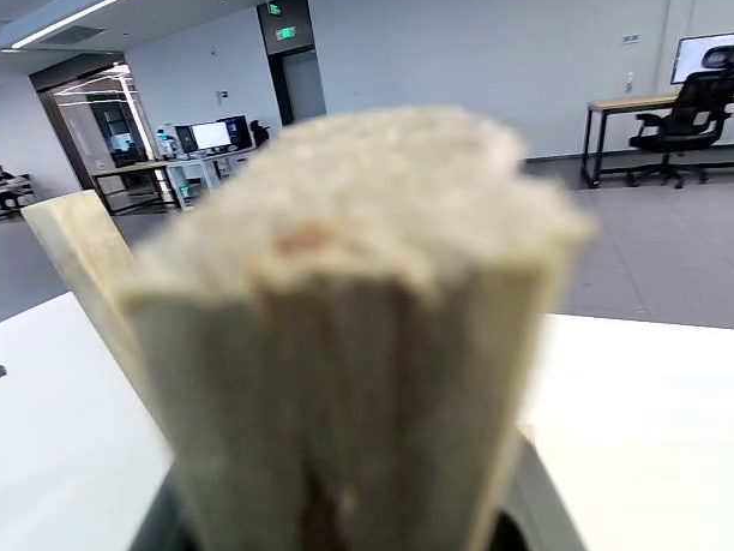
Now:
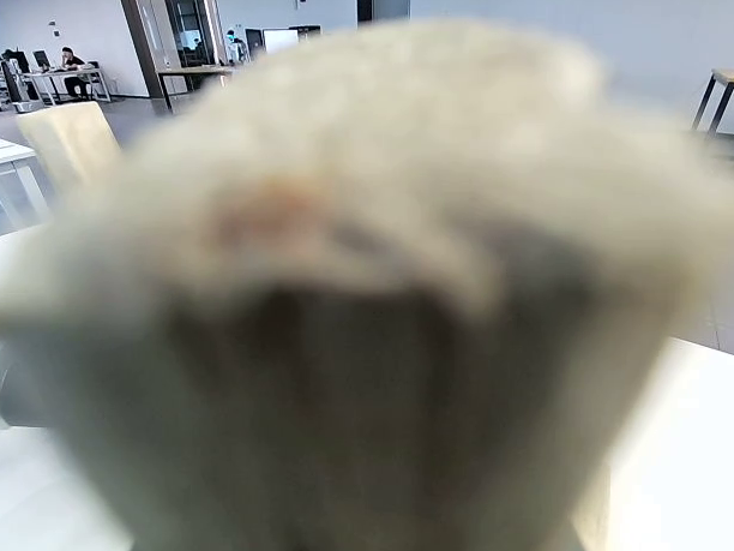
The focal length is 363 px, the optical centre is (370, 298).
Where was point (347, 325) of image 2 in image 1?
moved
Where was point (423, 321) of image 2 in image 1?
moved
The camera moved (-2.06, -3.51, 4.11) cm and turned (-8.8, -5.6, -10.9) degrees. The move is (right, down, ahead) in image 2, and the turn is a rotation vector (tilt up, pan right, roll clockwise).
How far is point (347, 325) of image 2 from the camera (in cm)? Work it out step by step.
In image 1: it moved, so can't triangulate
Estimated depth ≈ 5.1 cm
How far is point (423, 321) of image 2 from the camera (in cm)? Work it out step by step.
In image 1: it moved, so can't triangulate
Estimated depth ≈ 5.3 cm
